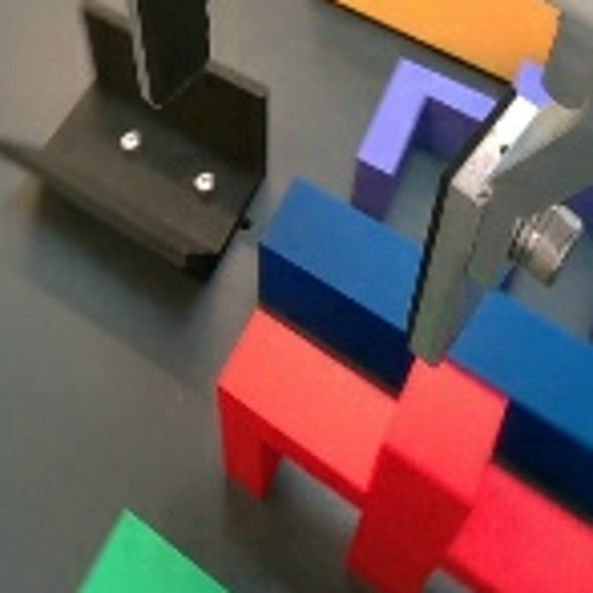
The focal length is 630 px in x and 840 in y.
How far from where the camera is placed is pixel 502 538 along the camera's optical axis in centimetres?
21.8

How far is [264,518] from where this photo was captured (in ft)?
0.932

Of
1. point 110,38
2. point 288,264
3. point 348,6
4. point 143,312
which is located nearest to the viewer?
point 288,264

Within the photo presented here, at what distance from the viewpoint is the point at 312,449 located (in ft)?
0.746

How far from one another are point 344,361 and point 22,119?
9.04 inches

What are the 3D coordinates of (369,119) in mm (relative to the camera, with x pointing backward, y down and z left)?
(-394, -82, -44)

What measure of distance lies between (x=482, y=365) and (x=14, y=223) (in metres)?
0.255

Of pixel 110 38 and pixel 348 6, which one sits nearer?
pixel 110 38

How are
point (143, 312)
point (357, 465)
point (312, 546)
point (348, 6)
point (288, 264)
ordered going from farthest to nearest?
point (348, 6) → point (143, 312) → point (288, 264) → point (312, 546) → point (357, 465)

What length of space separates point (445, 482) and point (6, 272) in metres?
0.253

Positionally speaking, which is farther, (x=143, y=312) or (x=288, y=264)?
(x=143, y=312)

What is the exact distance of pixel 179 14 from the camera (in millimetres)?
165

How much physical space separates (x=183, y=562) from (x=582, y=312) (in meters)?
0.231

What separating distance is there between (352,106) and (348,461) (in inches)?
8.58

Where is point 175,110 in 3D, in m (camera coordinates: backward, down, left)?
(-0.364, -0.081, 0.071)

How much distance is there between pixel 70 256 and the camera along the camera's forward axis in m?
0.339

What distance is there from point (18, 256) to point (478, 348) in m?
0.242

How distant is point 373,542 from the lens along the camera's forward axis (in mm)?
244

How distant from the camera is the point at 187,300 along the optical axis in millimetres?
331

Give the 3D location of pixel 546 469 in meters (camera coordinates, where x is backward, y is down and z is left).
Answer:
(-0.294, 0.060, -0.114)

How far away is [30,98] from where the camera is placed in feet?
1.274

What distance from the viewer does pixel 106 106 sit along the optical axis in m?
0.377

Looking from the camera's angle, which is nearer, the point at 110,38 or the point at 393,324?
the point at 393,324
